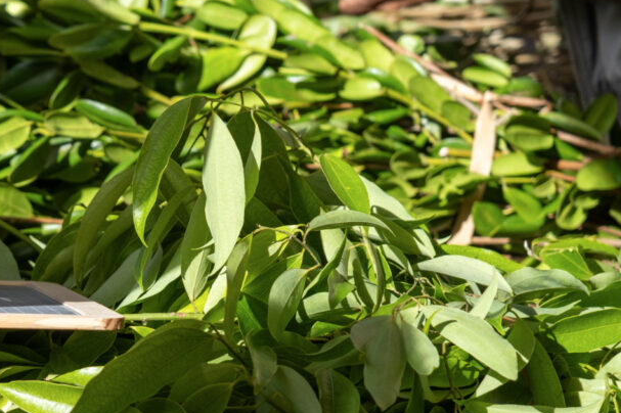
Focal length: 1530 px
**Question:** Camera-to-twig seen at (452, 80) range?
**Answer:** 4.4 feet

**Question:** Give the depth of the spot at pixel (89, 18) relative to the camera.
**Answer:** 4.2 feet

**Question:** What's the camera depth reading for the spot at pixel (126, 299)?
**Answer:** 2.9 feet

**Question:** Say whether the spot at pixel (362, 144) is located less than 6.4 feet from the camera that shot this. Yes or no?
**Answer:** yes

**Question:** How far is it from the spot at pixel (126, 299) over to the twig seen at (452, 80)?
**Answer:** 1.9 feet

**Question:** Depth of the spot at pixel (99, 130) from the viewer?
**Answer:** 3.9 feet

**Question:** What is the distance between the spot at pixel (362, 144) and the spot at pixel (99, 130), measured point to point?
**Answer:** 0.8 feet

